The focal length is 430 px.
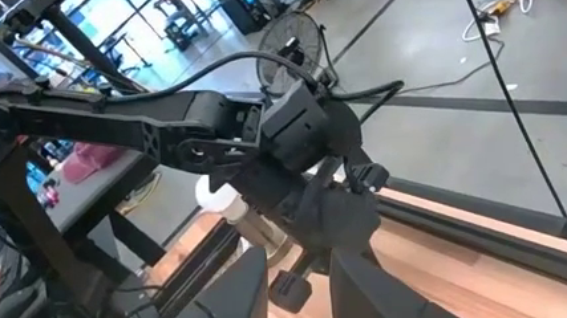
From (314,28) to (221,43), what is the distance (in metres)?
2.410

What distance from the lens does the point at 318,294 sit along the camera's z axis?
513mm

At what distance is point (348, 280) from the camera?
0.290 feet

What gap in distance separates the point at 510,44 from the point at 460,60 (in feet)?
0.784

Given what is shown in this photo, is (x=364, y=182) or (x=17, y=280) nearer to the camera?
(x=364, y=182)

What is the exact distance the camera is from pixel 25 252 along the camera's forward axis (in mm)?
503

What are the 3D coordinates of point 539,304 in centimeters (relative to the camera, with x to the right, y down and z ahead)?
(21.5, 12.3, 36.3)

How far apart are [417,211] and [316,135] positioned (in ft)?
0.644

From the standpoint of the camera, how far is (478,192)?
1593 millimetres

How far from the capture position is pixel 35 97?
402 millimetres

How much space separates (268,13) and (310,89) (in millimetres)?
4684

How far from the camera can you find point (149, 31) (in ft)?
15.715

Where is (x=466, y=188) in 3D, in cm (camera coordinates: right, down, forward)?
(68.5, 11.5, 164.3)

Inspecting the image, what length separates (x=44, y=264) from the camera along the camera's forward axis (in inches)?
20.45

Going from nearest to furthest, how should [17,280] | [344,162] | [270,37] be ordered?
1. [344,162]
2. [17,280]
3. [270,37]

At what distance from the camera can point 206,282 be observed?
67.1 cm

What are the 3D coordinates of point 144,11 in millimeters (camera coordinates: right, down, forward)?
(-1542, -1626, 4788)

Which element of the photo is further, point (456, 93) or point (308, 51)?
point (308, 51)

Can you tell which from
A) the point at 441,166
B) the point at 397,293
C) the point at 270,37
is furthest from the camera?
the point at 270,37

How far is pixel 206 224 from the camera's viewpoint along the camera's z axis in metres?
0.785

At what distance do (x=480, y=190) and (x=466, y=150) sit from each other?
246 millimetres

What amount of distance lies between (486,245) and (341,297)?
1.240 feet

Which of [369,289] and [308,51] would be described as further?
[308,51]
